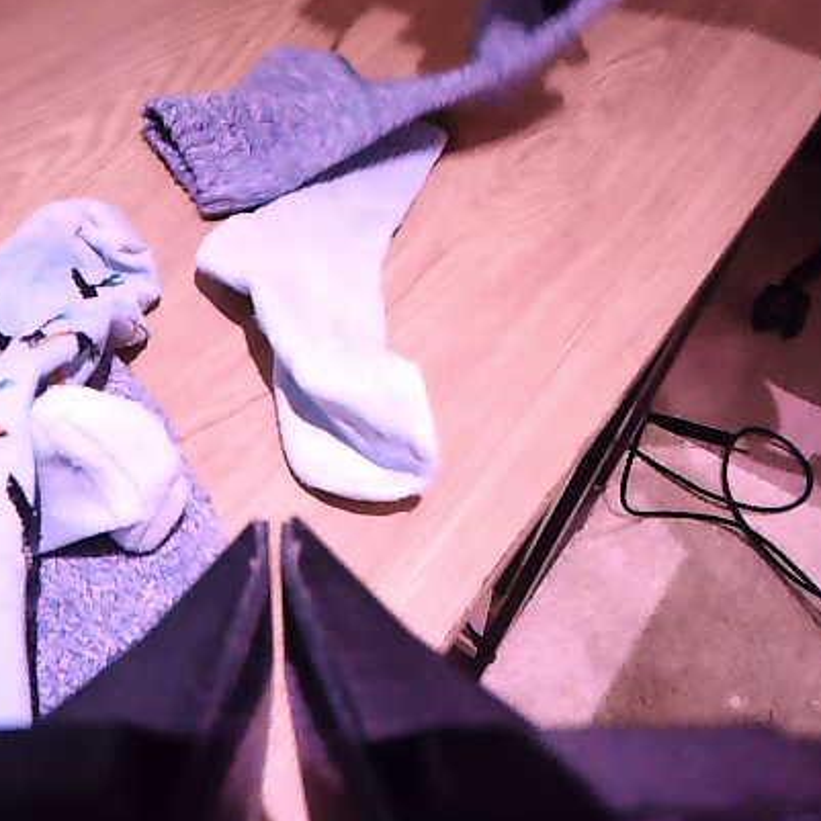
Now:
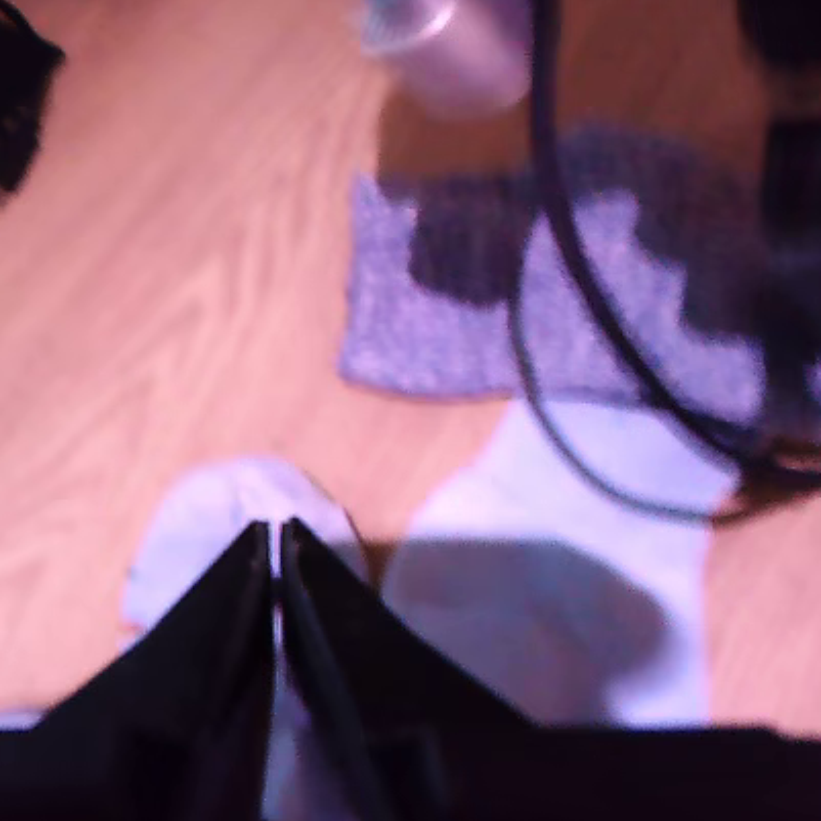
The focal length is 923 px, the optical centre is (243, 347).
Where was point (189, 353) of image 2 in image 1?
[54, 163]
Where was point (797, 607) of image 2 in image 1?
[413, 347]
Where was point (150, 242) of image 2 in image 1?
[39, 95]
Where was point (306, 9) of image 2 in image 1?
out of view
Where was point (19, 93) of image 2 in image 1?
out of view
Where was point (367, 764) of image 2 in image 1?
on the gripper
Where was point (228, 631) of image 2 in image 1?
on the gripper
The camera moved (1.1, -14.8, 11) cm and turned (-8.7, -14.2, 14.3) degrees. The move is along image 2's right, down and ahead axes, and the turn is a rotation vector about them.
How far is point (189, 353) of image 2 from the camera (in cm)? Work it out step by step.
Match in image 1: (54, 163)
Lens distortion: small
Without the rotation = (54, 163) rotated by (8.7, 14.2, -14.3) degrees = (223, 45)
Shift in y = 45 − 353 = -308 px
Pixels from centre = 45 − 347 = -302 px
Depth = (focal length × move down − pixels from centre × move ahead) ÷ shift = (923 × (-14.8) − (-302) × 11) ÷ (-308) = (-13660.4 − (-3322)) ÷ (-308) = -10338.4 ÷ (-308) = 33.6 cm
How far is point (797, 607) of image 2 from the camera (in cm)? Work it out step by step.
Match in image 1: (413, 347)
Lens distortion: small
Without the rotation = (413, 347) rotated by (8.7, 14.2, -14.3) degrees = (645, 124)
Shift in y = 124 − 607 = -483 px
Pixels from centre = 124 − 347 = -223 px
Depth = (focal length × move down − pixels from centre × move ahead) ÷ shift = (923 × (-14.8) − (-223) × 11) ÷ (-483) = (-13660.4 − (-2453)) ÷ (-483) = -11207.4 ÷ (-483) = 23.2 cm
